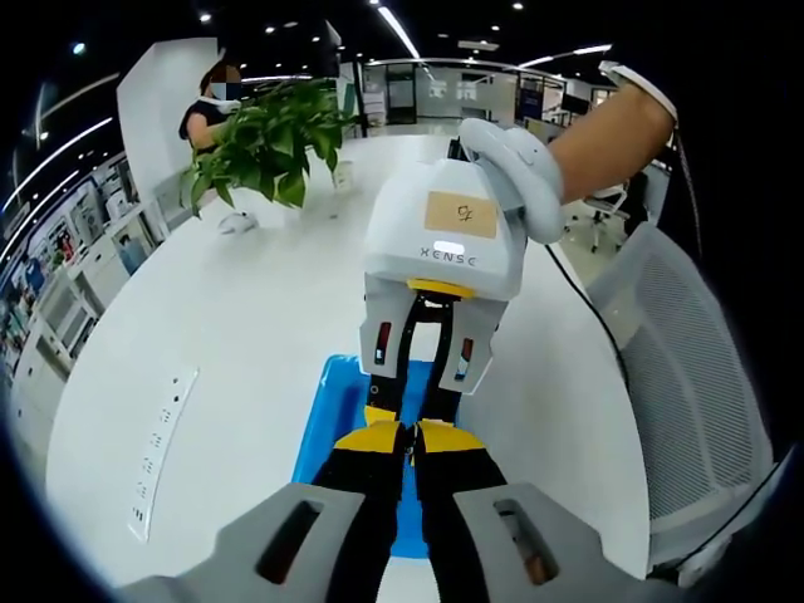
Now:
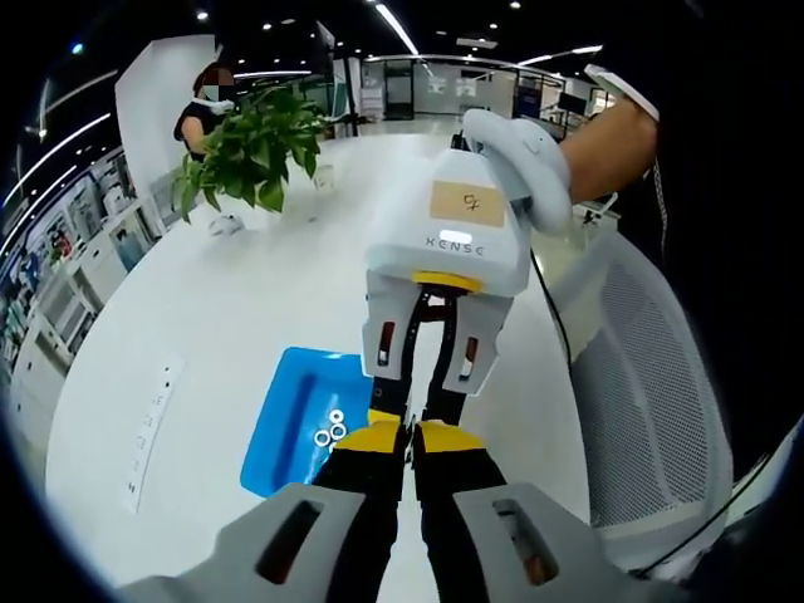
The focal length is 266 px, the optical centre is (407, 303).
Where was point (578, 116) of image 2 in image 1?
[580, 116]
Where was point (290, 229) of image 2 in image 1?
[309, 227]
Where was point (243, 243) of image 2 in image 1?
[257, 241]
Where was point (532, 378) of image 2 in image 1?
[588, 376]
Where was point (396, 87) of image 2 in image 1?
[398, 91]
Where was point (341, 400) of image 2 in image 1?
hidden
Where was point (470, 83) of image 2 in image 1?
[471, 86]
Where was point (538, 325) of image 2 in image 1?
[585, 323]
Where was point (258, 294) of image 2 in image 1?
[280, 295]
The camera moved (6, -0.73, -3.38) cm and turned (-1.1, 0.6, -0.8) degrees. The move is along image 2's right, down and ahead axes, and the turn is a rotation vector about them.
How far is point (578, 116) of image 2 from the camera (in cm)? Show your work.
Same point in image 1: (580, 116)
Lens distortion: too large to triangulate
Estimated depth ≈ 319.5 cm
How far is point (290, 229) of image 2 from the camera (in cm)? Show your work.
Same point in image 1: (309, 227)
Lens distortion: too large to triangulate
Estimated depth ≈ 57.7 cm
